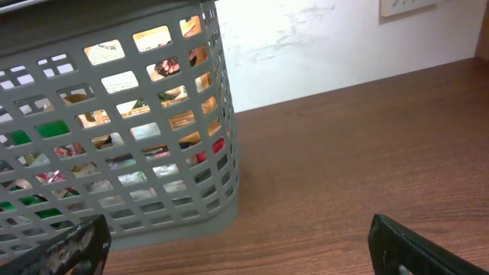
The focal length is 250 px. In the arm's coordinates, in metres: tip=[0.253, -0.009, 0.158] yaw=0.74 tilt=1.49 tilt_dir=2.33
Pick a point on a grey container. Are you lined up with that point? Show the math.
Grey container: at (50, 30)
Going straight down, the gripper lands: below the picture
Error right in the picture ≈ -0.115 m
Error up in the picture ≈ 0.117 m
Picture right, in the arm's axes = (cos(yaw), sin(yaw)) = (cos(0.74), sin(0.74)) = (0.738, 0.674)
Picture up, in the arm's axes = (-sin(yaw), cos(yaw)) = (-0.674, 0.738)
Move = error right × picture right + error up × picture up = -0.115 × (0.738, 0.674) + 0.117 × (-0.674, 0.738) = (-0.164, 0.009) m
Target = tip + move = (0.253, -0.009) + (-0.164, 0.009) = (0.089, 0.000) m
Length of the move = √((-0.164)² + 0.009²) = 0.164 m
Lined up (within 0.02 m)? 0.164 ≥ 0.02, so no
